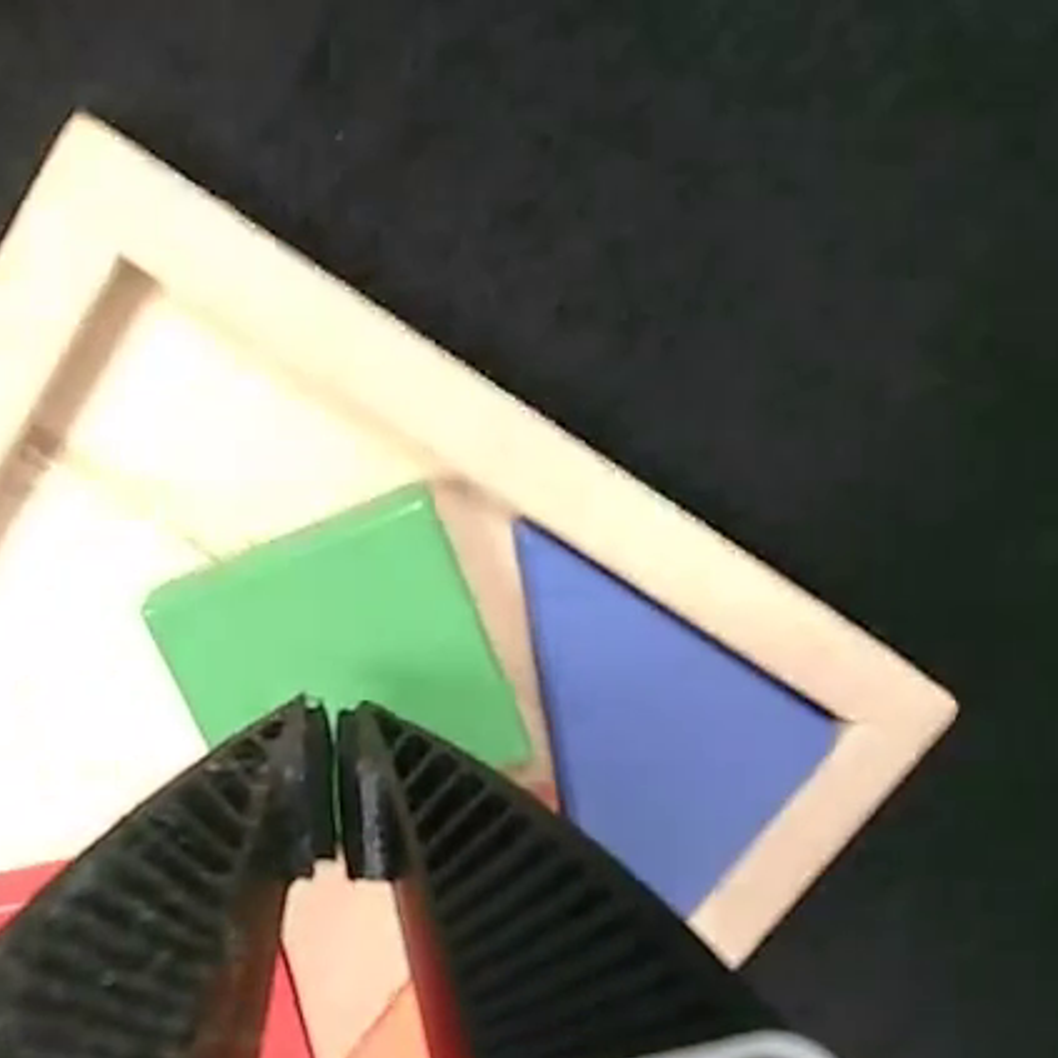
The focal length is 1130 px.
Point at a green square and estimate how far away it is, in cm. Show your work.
Pixel: (348, 611)
Edge pixels: (200, 729), (479, 618)
Size in the image = sqrt((479 - 200)**2 + (729 - 618)**2) = 300 px
Actual size ~ 3.6 cm
Distance = focal length * actual size / size in the image = 1130 * 3.6 / 300 = 13.6 cm
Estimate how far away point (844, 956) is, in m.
0.160
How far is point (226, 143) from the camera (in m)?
0.125
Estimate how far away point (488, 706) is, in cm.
13.6
